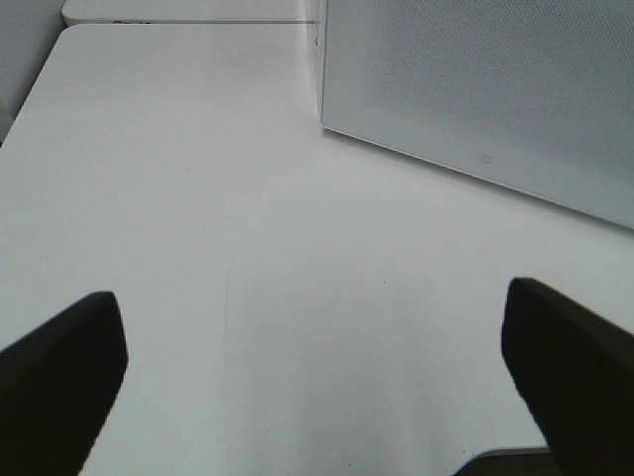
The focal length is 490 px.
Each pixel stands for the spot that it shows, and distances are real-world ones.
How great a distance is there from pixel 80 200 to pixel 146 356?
7.27 inches

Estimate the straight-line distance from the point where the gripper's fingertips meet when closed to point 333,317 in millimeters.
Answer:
279

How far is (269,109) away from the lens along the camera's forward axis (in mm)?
568

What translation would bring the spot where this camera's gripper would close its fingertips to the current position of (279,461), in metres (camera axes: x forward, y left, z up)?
(0.205, 0.023, -0.130)

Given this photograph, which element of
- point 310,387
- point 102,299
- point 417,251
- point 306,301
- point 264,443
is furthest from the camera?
point 417,251

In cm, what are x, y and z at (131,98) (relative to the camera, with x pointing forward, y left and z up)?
(57.7, 21.5, 13.8)

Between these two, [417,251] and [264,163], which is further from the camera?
[264,163]

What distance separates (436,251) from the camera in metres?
0.440

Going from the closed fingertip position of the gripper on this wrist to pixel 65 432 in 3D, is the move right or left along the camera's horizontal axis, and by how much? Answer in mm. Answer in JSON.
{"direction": "left", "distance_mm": 48}

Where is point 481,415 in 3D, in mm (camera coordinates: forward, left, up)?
(348, -118, -140)

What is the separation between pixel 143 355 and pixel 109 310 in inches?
11.19

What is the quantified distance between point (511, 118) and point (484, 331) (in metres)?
0.179

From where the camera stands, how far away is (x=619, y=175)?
0.412m

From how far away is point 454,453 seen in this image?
0.331 metres

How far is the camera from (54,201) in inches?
18.53

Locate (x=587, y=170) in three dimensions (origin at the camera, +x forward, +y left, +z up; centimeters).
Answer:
(42.2, -23.3, 4.0)

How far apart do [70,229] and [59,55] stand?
0.304m

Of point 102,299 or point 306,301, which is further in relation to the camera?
point 306,301

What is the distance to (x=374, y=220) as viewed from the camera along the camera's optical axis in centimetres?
46.2

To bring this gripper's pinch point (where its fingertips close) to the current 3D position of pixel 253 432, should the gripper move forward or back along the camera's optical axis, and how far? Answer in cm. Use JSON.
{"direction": "forward", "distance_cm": 21.7}

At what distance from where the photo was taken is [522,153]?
43.9cm

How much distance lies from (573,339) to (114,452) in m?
0.324

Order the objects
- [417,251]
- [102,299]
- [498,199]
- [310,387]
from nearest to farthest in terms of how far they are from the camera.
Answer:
[102,299]
[310,387]
[417,251]
[498,199]

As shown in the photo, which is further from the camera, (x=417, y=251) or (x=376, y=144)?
(x=376, y=144)

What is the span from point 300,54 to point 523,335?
587 millimetres

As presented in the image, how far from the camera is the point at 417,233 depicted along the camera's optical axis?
1.483ft

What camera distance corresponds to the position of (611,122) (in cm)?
38.1
